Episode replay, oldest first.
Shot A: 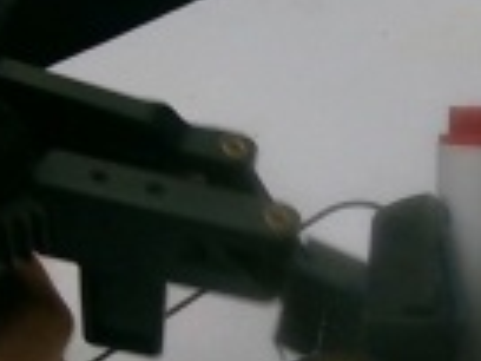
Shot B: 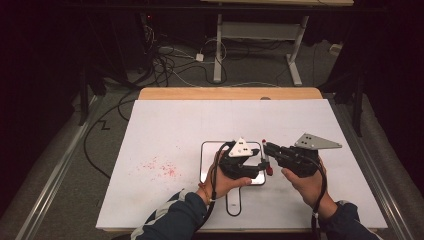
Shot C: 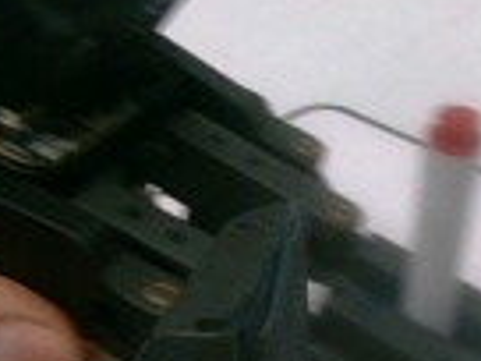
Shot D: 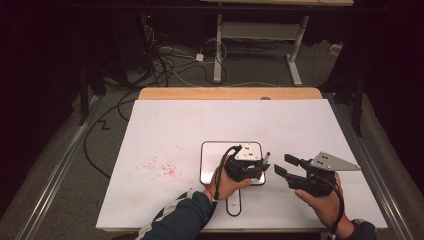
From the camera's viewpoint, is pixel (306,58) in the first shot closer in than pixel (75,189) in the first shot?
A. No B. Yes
A. No

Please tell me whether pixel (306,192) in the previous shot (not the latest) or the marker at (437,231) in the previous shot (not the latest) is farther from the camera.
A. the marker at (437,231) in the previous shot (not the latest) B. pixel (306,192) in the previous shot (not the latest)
B. pixel (306,192) in the previous shot (not the latest)

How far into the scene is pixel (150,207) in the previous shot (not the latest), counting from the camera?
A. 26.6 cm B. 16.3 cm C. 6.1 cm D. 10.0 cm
B. 16.3 cm

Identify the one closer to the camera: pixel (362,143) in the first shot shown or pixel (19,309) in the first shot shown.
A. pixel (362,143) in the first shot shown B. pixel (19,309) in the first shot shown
B. pixel (19,309) in the first shot shown

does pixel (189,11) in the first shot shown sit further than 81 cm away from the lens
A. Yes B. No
B. No

